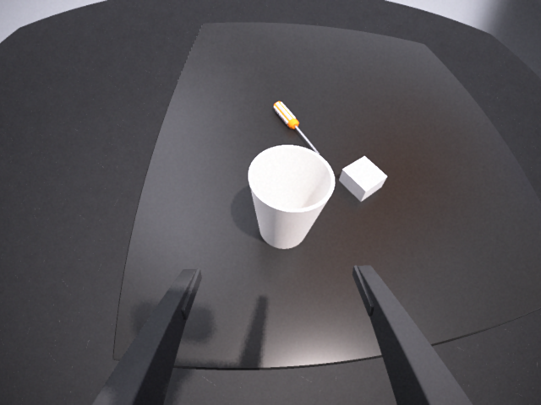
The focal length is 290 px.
Estimate how far the block @ <362, 178> lies from the cup @ <289, 188> in the physical scene. I need it in cm. Tell me briefly.
Answer: About 10.5 centimeters, straight-line.
I'd like the distance from the camera to the screwdriver @ <290, 120>. I need it in cm. Answer in a sentence.
Answer: The screwdriver @ <290, 120> sits about 43.1 centimeters away.
How far does pixel <472, 288> lie from the point of view of this shot, in cm? Answer in a sentence.
Answer: It's roughly 29.7 centimeters from the lens.
